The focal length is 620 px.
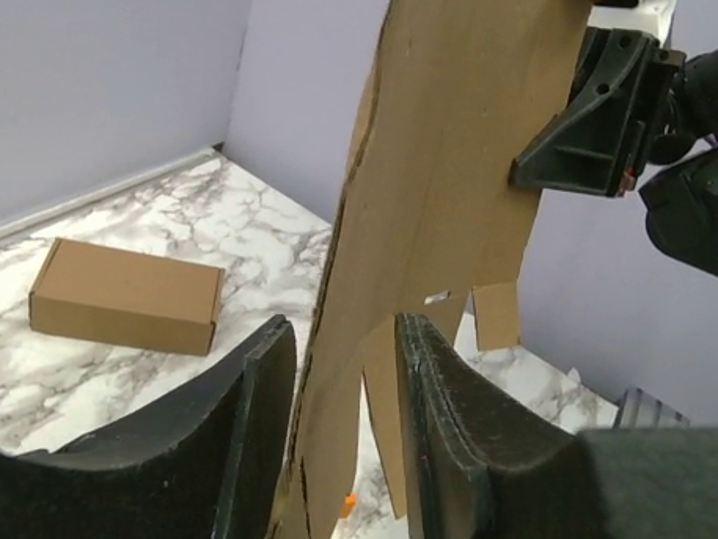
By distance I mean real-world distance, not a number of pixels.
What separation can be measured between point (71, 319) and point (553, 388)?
1.945ft

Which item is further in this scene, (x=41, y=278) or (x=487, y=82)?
(x=41, y=278)

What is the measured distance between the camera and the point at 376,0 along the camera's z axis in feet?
2.658

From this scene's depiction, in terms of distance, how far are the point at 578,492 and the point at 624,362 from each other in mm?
899

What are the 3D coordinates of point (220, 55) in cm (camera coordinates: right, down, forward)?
(-20.6, -31.8, 91.2)

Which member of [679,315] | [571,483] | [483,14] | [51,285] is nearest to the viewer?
[571,483]

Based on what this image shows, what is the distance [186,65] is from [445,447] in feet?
2.890

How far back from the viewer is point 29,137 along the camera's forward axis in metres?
0.707

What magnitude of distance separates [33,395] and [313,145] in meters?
0.541

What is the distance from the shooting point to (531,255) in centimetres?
84.9

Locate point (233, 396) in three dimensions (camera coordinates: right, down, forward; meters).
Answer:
(-0.019, 0.019, 0.095)

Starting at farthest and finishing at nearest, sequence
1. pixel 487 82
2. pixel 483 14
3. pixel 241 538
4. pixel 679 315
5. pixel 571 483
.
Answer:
pixel 679 315
pixel 487 82
pixel 483 14
pixel 241 538
pixel 571 483

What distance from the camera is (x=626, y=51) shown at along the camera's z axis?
35.4 cm

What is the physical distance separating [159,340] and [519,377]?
17.96 inches

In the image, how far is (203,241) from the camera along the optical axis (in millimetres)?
825

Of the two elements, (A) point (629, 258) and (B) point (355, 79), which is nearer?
(A) point (629, 258)

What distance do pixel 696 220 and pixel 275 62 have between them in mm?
690

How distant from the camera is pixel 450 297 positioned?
33.5cm

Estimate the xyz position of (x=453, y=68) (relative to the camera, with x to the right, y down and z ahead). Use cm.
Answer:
(3.9, -8.3, 25.1)

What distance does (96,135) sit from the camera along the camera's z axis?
2.605 feet

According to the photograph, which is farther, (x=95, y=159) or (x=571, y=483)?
(x=95, y=159)

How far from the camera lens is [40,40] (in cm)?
64.9

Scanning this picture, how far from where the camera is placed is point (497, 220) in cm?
34.9
